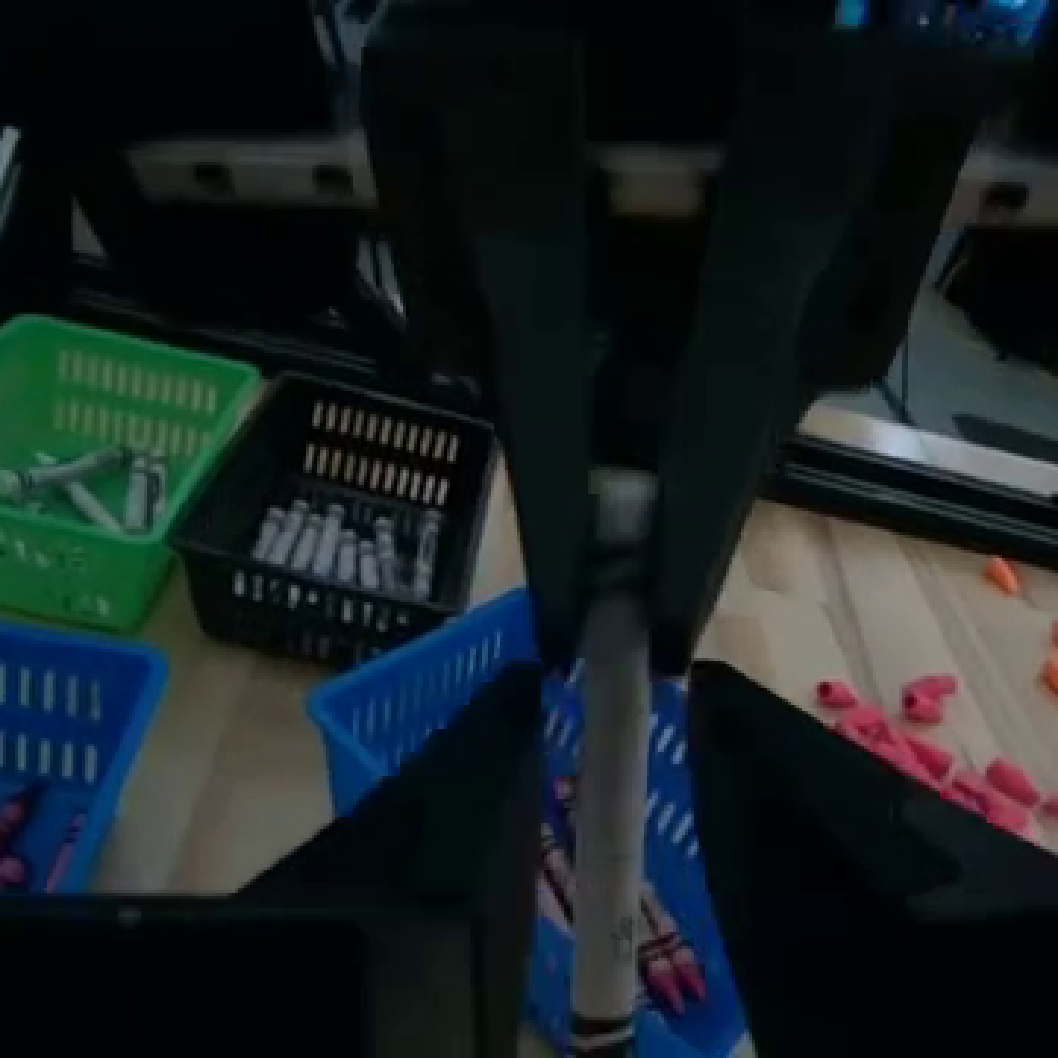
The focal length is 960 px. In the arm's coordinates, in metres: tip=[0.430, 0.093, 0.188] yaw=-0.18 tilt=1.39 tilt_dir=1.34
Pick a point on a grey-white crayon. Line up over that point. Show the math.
Grey-white crayon: pixel (330, 524)
Spot straight below the gripper: (618, 697)
Offset right in the picture: about -0.060 m
Offset up in the picture: about 0.307 m
Picture right, in the arm's axes = (cos(yaw), sin(yaw)) = (cos(-0.18), sin(-0.18)) = (0.984, -0.179)
Picture up, in the arm's axes = (-sin(yaw), cos(yaw)) = (0.179, 0.984)
Move = offset right * picture right + offset up * picture up = -0.060 * (0.984, -0.179) + 0.307 * (0.179, 0.984) = (-0.004, 0.313) m
New position = tip + move = (0.430, 0.093) + (-0.004, 0.313) = (0.426, 0.406) m
Distance to move = sqrt((-0.004)^2 + 0.313^2) = 0.313 m
Lined up already (within 0.02 m)? 0.313 >= 0.02, so no
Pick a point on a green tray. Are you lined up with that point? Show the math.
Green tray: pixel (63, 386)
Spot straight below the gripper: (618, 697)
Offset right in the picture: about -0.199 m
Offset up in the picture: about 0.343 m
Picture right, in the arm's axes = (cos(yaw), sin(yaw)) = (cos(-0.18), sin(-0.18)) = (0.984, -0.179)
Picture up, in the arm's axes = (-sin(yaw), cos(yaw)) = (0.179, 0.984)
Move = offset right * picture right + offset up * picture up = -0.199 * (0.984, -0.179) + 0.343 * (0.179, 0.984) = (-0.134, 0.373) m
New position = tip + move = (0.430, 0.093) + (-0.134, 0.373) = (0.296, 0.466) m
Distance to move = sqrt((-0.134)^2 + 0.373^2) = 0.396 m
Lined up (within 0.02 m)? 0.396 >= 0.02, so no
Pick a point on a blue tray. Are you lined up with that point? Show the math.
Blue tray: pixel (389, 703)
Spot straight below the gripper: (618, 697)
Offset right in the picture: about -0.018 m
Offset up in the picture: about 0.161 m
Picture right, in the arm's axes = (cos(yaw), sin(yaw)) = (cos(-0.18), sin(-0.18)) = (0.984, -0.179)
Picture up, in the arm's axes = (-sin(yaw), cos(yaw)) = (0.179, 0.984)
Move = offset right * picture right + offset up * picture up = -0.018 * (0.984, -0.179) + 0.161 * (0.179, 0.984) = (0.011, 0.162) m
New position = tip + move = (0.430, 0.093) + (0.011, 0.162) = (0.441, 0.255) m
Distance to move = sqrt(0.011^2 + 0.162^2) = 0.162 m
Lined up (within 0.02 m)? 0.162 >= 0.02, so no
